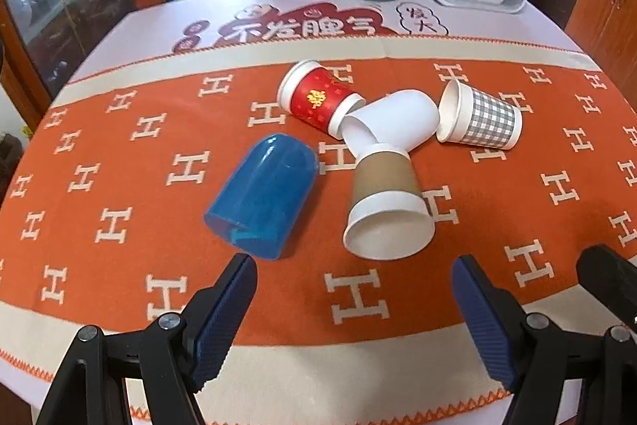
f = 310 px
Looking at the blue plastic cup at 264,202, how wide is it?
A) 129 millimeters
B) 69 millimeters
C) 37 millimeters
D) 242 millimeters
B) 69 millimeters
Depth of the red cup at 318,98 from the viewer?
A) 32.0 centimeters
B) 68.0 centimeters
A) 32.0 centimeters
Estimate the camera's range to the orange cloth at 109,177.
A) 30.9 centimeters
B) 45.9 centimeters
A) 30.9 centimeters
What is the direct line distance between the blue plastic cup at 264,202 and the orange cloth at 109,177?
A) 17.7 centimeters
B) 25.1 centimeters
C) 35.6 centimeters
B) 25.1 centimeters
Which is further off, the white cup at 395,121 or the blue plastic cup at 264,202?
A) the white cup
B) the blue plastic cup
A) the white cup
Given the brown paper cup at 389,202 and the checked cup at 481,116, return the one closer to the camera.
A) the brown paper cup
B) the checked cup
A) the brown paper cup
